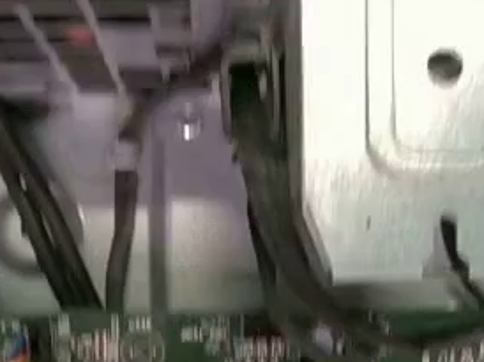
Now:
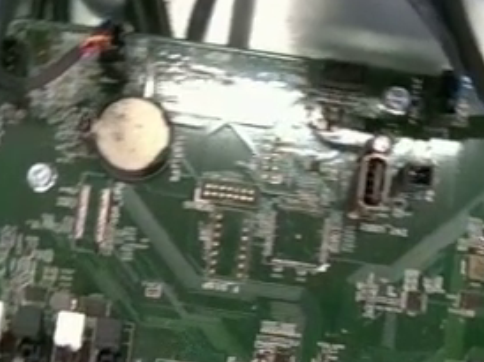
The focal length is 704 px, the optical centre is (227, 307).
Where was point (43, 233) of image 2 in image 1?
out of view
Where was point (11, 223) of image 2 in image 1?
out of view
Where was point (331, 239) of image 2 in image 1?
out of view
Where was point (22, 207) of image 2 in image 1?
out of view
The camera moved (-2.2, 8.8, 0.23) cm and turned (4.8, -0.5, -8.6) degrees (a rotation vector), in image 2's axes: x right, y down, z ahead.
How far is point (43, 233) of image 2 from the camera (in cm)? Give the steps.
In image 1: out of view, so can't triangulate
Estimated depth ≈ 19.2 cm
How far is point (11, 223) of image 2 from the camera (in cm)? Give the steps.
In image 1: out of view, so can't triangulate
Estimated depth ≈ 19.2 cm
